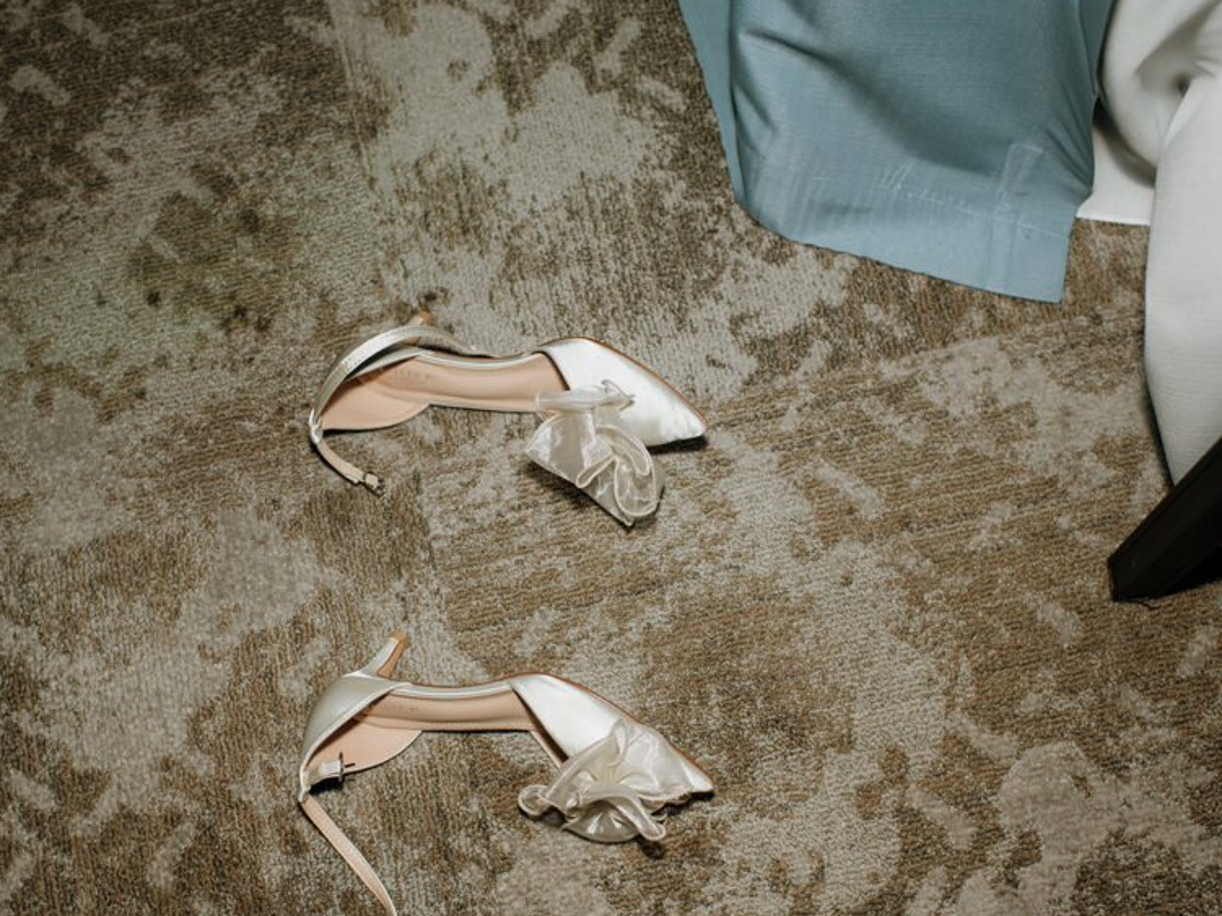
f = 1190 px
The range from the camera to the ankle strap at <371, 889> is 71 cm.
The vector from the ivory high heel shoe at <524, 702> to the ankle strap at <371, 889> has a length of 15 cm.
